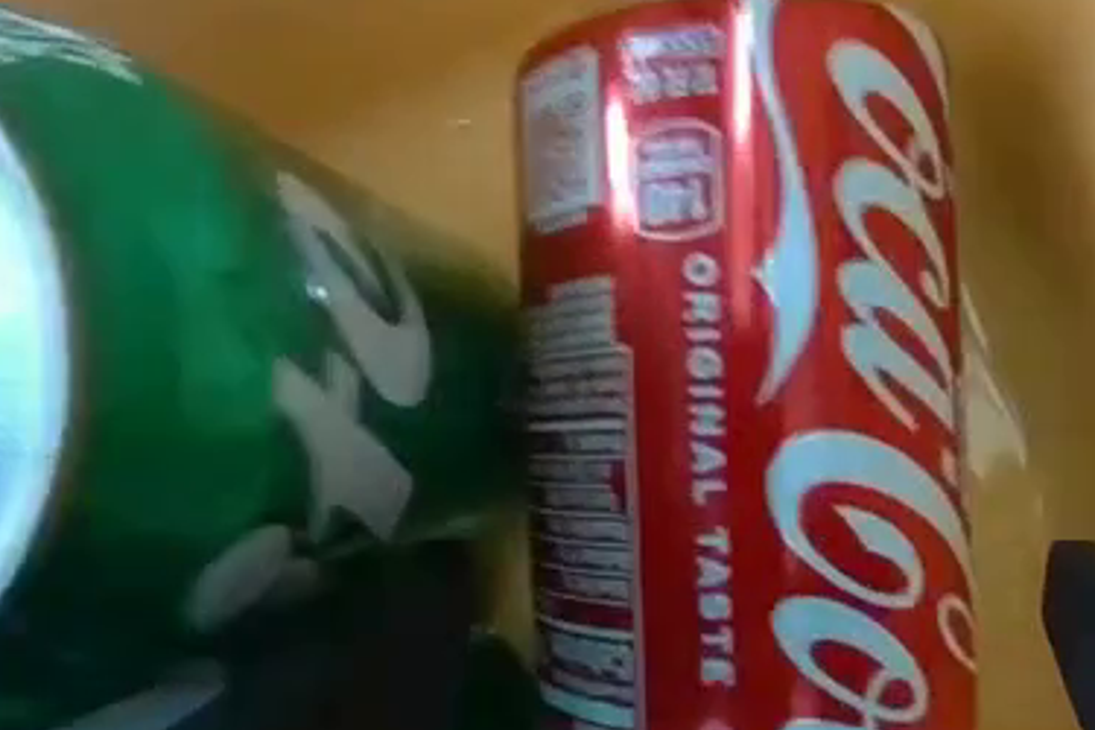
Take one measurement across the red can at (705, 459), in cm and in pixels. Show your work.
Physical size ≈ 5.1 cm
Endpoints: (534, 467), (962, 447)
Size in the image = √((962 − 534)² + (467 − 447)²) = 428 px
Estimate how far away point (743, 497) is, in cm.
10.3
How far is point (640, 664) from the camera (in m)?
0.105
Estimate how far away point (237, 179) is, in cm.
8.0
